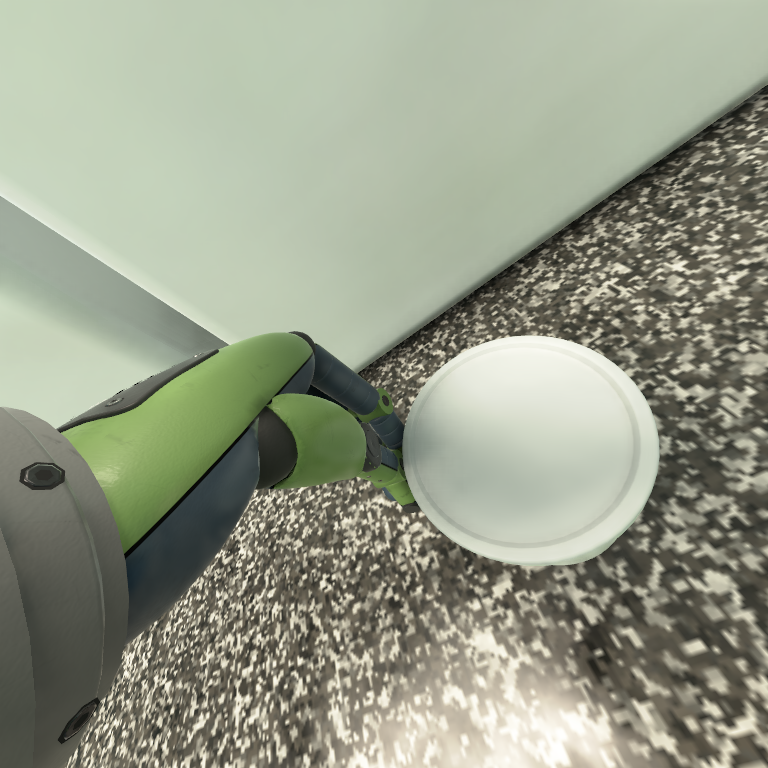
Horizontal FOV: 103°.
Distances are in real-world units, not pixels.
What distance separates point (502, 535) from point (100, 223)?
288 mm

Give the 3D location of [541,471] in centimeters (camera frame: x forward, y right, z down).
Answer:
(12.1, 6.3, 3.5)

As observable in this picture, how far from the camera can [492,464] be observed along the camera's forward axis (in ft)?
0.434

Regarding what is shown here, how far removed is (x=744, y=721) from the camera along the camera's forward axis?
12.5 centimetres

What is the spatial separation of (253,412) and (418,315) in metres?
0.258

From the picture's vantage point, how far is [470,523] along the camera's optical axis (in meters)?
0.125

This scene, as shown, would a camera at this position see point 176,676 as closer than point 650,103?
No

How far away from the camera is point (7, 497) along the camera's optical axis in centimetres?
3.4

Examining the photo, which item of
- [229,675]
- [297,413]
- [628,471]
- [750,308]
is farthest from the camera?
[229,675]

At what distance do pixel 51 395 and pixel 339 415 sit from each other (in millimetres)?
381

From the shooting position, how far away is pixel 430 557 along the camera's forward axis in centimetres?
22.0

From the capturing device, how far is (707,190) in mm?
245

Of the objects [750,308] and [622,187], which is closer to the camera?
[750,308]

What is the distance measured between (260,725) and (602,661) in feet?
0.800

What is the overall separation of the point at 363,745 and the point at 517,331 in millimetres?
315

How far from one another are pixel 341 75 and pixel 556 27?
13.9 centimetres

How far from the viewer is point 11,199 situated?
0.179 meters

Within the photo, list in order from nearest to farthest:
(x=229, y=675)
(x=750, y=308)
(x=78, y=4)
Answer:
(x=78, y=4) < (x=750, y=308) < (x=229, y=675)

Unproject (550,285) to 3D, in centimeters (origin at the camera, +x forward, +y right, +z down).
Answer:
(28.0, 15.4, -9.1)

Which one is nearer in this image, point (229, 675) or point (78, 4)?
point (78, 4)

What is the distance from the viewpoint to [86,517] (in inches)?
1.62

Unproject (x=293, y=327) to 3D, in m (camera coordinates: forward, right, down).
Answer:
(0.281, -0.084, -0.053)

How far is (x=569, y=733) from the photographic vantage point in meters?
0.147
